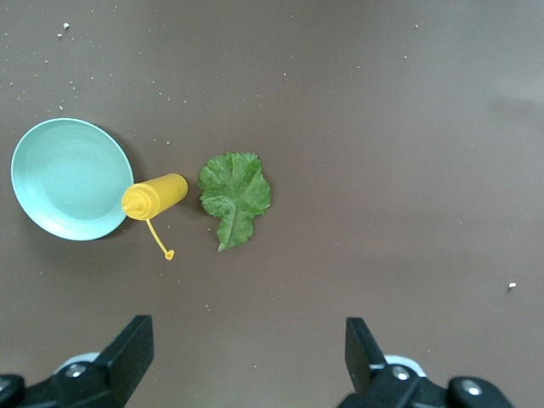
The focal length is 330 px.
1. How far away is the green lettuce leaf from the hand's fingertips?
roughly 15.3 inches
